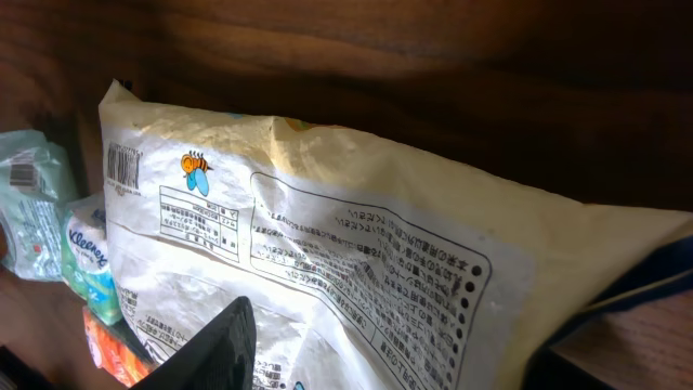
The distance separating the bag at (37, 184) from the fingertips is 9.2 inches.
